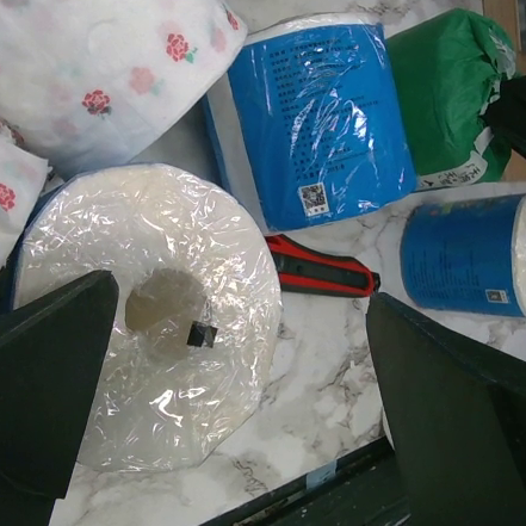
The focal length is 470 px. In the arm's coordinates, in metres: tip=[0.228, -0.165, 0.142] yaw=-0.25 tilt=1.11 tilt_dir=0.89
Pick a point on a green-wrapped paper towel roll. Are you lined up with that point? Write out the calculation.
Green-wrapped paper towel roll: at (452, 60)
Where the gripper would land if lowered vertically: (183, 301)
Gap right in the image ≈ 0.175 m
Gap up in the image ≈ 0.139 m
Image right, in the arm's axes = (cos(yaw), sin(yaw)) = (cos(-0.25), sin(-0.25)) = (0.969, -0.247)
Image up, in the arm's axes = (-sin(yaw), cos(yaw)) = (0.247, 0.969)
Move = gap right × image right + gap up × image up = 0.175 × (0.969, -0.247) + 0.139 × (0.247, 0.969) = (0.204, 0.091) m
Target = tip + move = (0.228, -0.165) + (0.204, 0.091) = (0.432, -0.074) m
Distance to move = √(0.204² + 0.091²) = 0.223 m
Lined up (within 0.02 m)? 0.223 ≥ 0.02, so no
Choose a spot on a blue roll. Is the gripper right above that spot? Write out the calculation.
Blue roll: at (307, 127)
Where the gripper would land if lowered vertically: (183, 301)
Gap right in the image ≈ 0.079 m
Gap up in the image ≈ 0.084 m
Image right, in the arm's axes = (cos(yaw), sin(yaw)) = (cos(-0.25), sin(-0.25)) = (0.969, -0.247)
Image up, in the arm's axes = (-sin(yaw), cos(yaw)) = (0.247, 0.969)
Move = gap right × image right + gap up × image up = 0.079 × (0.969, -0.247) + 0.084 × (0.247, 0.969) = (0.097, 0.062) m
Target = tip + move = (0.228, -0.165) + (0.097, 0.062) = (0.325, -0.103) m
Distance to move = √(0.097² + 0.062²) = 0.115 m
Lined up (within 0.02 m)? 0.115 ≥ 0.02, so no
